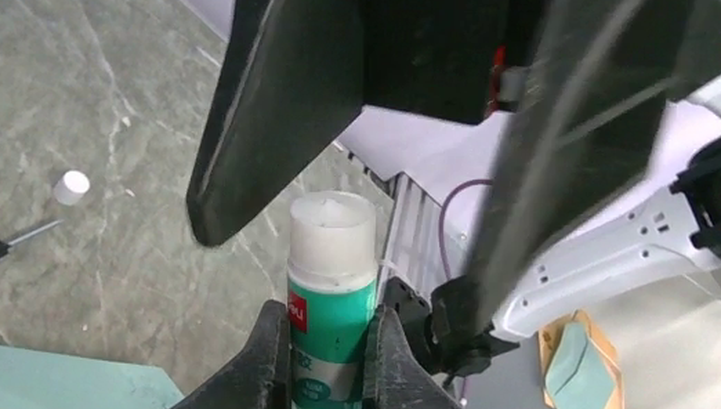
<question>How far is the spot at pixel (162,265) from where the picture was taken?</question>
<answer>50.1 centimeters</answer>
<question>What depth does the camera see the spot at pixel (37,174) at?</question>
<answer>46.1 centimeters</answer>
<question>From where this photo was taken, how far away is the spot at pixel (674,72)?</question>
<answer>13.6 centimeters</answer>
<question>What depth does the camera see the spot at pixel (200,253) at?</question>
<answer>53.7 centimeters</answer>
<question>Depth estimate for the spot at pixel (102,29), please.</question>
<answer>58.1 centimeters</answer>
